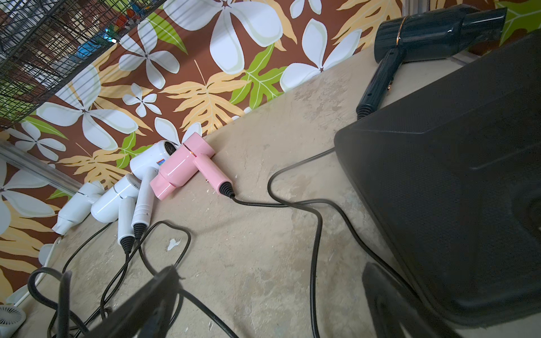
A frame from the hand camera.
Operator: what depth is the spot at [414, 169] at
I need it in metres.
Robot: approx. 0.167 m
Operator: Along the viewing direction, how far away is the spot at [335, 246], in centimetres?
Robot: approx. 22.0 cm
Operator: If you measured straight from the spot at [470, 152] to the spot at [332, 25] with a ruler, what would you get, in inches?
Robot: approx. 17.4 in
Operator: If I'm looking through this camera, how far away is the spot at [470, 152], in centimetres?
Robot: approx. 15.3 cm
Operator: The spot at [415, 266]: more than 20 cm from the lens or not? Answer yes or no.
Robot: no
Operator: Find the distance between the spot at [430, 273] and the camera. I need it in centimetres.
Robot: approx. 12.5 cm
